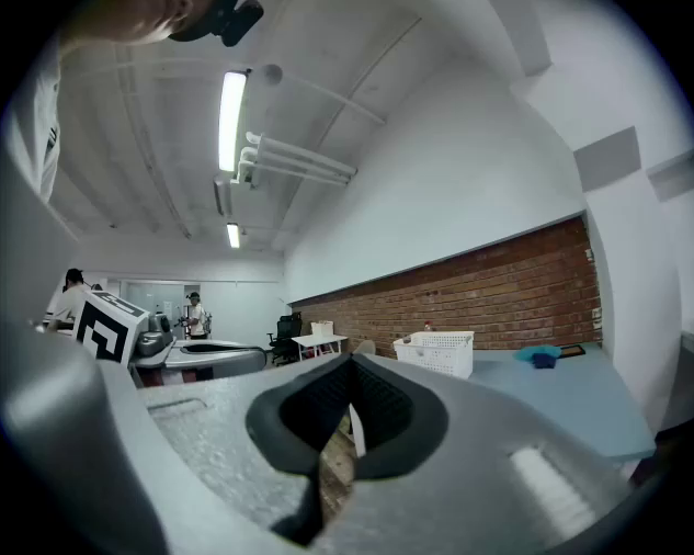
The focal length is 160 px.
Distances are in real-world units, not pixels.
Input: Any idea how far point (289,262) is from point (219,255)?
Output: 2.13 meters
Input: does point (219,255) sit closer to the lens than point (337,343) does
Return a boolean.
Output: False
Input: How far does point (332,289) sit from point (337,343)?
Output: 0.78 meters
Input: How far off is point (289,262) from whoever took this picture?
Output: 4.39 meters
Input: Which one is more distant from the lens: point (232,234) or point (462,264)?
Output: Point (232,234)
